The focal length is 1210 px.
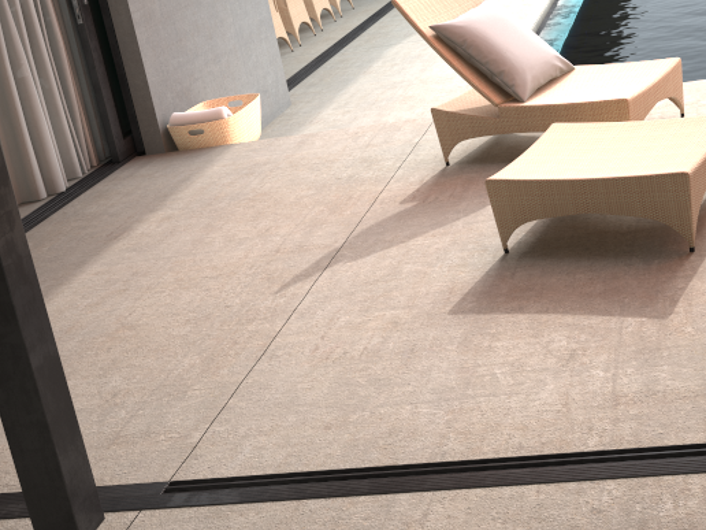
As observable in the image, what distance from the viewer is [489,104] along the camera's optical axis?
5.73 m

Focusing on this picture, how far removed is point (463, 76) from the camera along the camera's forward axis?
550 centimetres

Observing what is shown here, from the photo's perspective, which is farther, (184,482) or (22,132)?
(22,132)

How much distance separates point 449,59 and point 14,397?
300 centimetres

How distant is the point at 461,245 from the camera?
15.4 feet

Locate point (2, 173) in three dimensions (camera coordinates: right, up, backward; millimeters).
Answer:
(-836, 224, -2977)

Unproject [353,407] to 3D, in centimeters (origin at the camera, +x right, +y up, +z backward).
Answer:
(1, -41, -363)

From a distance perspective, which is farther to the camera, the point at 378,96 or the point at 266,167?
the point at 378,96

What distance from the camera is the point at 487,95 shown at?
5.47m

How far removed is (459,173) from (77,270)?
1.75 metres

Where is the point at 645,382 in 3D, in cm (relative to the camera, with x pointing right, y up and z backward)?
(81, -32, -336)

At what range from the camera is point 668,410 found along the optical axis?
10.5 ft

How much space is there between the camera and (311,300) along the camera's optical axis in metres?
4.50

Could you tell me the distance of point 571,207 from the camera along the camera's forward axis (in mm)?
4288

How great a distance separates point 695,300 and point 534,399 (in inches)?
28.1

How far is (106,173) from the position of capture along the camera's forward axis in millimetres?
7003

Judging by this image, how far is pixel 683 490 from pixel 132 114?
16.8 feet

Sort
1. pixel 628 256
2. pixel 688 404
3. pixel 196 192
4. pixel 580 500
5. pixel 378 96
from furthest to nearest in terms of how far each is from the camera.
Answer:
pixel 378 96 > pixel 196 192 > pixel 628 256 > pixel 688 404 > pixel 580 500

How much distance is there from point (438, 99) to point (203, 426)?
16.8 ft

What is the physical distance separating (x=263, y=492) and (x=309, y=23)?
9.34 meters

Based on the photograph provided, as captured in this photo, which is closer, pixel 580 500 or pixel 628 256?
pixel 580 500

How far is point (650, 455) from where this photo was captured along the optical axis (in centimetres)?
297

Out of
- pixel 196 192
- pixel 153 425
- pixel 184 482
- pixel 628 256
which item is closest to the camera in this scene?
pixel 184 482
